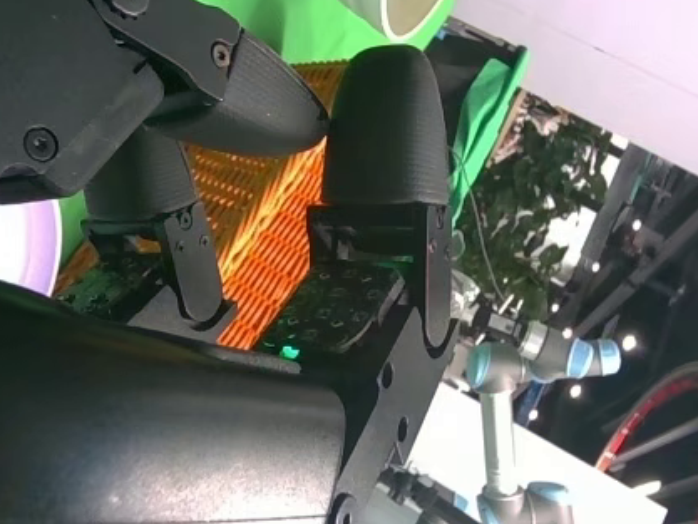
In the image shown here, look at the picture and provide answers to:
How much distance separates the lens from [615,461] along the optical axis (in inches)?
196.70

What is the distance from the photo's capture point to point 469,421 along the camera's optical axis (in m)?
2.11

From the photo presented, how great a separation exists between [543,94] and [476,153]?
5.245ft

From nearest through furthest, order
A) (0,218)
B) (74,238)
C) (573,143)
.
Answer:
1. (0,218)
2. (74,238)
3. (573,143)

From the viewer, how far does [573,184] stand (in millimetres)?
4562

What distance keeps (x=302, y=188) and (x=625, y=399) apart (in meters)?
5.44

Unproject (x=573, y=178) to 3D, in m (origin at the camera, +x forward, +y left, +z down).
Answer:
(4.554, -1.594, -0.596)

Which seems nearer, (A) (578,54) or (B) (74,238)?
(B) (74,238)

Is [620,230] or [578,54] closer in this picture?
[578,54]

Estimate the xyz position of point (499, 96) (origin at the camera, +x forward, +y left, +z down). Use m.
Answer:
(1.220, -0.287, -0.316)

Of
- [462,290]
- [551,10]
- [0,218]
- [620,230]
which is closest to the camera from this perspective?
[0,218]

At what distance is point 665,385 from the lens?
4.99 m

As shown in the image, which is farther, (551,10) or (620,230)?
(620,230)

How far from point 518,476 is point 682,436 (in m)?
3.82

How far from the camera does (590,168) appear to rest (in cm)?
452.7

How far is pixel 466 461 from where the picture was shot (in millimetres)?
2054

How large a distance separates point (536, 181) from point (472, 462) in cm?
286.7

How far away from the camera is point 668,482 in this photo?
16.179 feet

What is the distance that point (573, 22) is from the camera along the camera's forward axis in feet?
7.67

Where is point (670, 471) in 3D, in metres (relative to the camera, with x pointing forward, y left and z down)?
(4.996, -2.489, 1.621)

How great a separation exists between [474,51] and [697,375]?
448.8 cm

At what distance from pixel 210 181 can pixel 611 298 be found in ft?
19.17

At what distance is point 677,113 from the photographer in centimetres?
240.1
